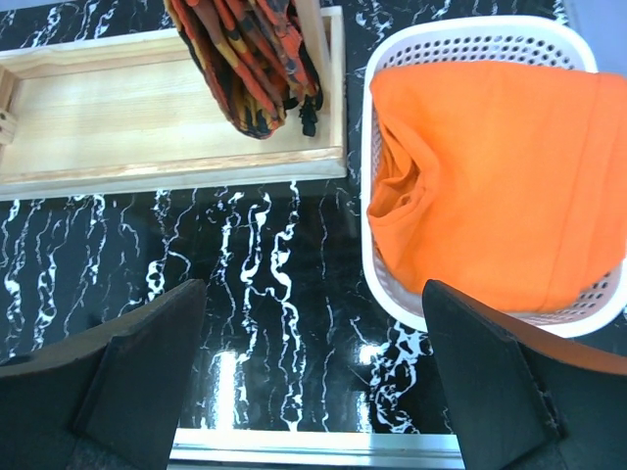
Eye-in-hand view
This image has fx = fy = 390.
distance to the wooden tray near <147, 113> minus distance to the plain orange trousers near <500, 187> (metres) ... 0.19
closer one (the camouflage garment near <249, 59>, the white basket near <366, 247>) ... camouflage garment
the point at <95, 100> z-depth (metres) ... 0.60
the point at <502, 98> camera range (metres) ... 0.39
range the plain orange trousers near <500, 187> to the point at <422, 232> (metres) ... 0.09
